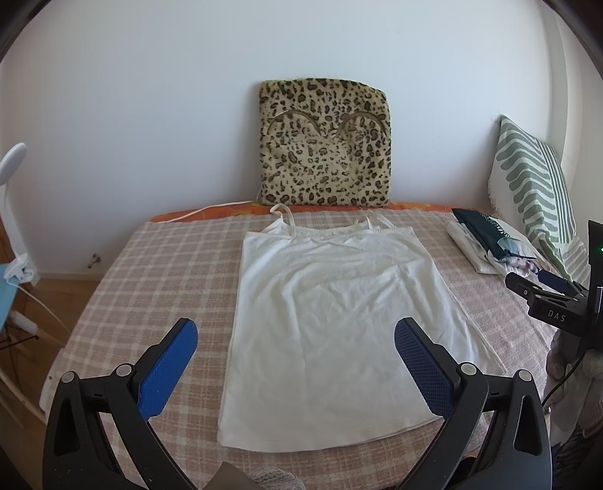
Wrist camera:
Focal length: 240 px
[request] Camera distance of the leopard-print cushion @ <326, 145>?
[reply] 58.8 centimeters.
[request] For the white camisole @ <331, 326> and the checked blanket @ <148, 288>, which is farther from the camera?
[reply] The checked blanket.
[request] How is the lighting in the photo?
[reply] The room is lit by soft, fairly even light, with dark corners at the edges of the image.
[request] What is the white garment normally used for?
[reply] It is normally worn as clothing on the upper body.
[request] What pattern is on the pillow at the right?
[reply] It has green stripes and leaf-like shapes on a white background.
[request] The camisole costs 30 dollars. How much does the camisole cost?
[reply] 30 dollars
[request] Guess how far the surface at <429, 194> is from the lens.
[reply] 75.0 centimeters.
